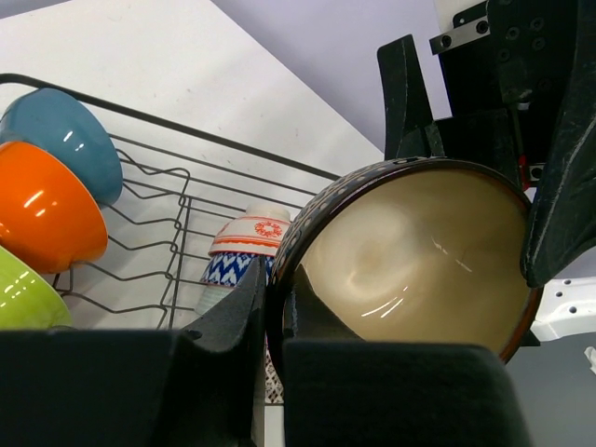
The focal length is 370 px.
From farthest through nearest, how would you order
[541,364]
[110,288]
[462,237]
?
[541,364] > [110,288] > [462,237]

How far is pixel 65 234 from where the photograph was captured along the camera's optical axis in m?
0.276

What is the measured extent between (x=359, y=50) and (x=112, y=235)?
0.497 metres

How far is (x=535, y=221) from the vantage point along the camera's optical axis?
130 mm

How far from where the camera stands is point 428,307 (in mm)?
166

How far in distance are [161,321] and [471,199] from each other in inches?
13.18

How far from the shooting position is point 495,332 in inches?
6.10

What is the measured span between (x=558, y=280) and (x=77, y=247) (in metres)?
0.503

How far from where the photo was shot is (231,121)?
21.84 inches

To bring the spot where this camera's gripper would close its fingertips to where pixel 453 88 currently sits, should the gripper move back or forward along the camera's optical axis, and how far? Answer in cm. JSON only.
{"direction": "forward", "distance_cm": 5.5}

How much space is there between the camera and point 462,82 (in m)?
0.200

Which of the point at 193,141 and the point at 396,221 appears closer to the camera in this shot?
the point at 396,221

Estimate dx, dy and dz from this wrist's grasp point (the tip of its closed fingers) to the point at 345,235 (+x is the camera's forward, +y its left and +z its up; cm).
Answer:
(1.0, -2.7, 1.4)

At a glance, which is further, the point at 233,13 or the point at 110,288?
the point at 233,13

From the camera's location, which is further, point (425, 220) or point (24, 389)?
point (425, 220)

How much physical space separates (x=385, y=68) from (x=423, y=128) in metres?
0.041

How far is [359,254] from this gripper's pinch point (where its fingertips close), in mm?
38

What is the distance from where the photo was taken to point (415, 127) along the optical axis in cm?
19.6

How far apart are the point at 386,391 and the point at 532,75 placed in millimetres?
192

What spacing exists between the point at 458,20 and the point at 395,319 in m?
0.157

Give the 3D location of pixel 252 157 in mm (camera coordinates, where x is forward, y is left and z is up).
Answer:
(543, 65, 101)

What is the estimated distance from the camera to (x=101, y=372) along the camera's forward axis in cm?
3.1

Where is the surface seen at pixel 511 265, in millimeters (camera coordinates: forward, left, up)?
(150, -89, -17)

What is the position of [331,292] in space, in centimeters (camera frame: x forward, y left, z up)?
(16.4, -1.6, -3.0)

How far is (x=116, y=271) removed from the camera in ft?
1.261

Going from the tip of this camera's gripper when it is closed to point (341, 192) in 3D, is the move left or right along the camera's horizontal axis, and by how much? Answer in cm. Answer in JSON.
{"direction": "right", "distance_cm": 2.0}

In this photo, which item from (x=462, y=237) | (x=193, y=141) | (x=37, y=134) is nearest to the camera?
(x=462, y=237)
